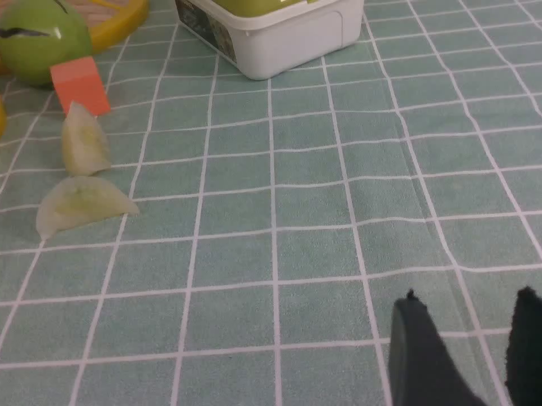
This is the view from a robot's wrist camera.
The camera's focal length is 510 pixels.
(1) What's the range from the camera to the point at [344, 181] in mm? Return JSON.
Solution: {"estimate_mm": 336}
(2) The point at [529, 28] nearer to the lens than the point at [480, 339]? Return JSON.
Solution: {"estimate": false}
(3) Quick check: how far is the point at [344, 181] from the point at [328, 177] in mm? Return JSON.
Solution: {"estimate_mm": 11}
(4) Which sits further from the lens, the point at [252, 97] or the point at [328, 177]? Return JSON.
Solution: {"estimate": "point at [252, 97]"}
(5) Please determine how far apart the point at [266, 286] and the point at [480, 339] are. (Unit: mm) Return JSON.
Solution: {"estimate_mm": 108}
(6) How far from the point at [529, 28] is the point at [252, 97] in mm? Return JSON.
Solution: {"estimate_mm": 258}
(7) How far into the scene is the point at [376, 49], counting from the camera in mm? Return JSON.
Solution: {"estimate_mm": 462}
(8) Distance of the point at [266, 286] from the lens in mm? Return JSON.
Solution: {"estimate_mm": 278}
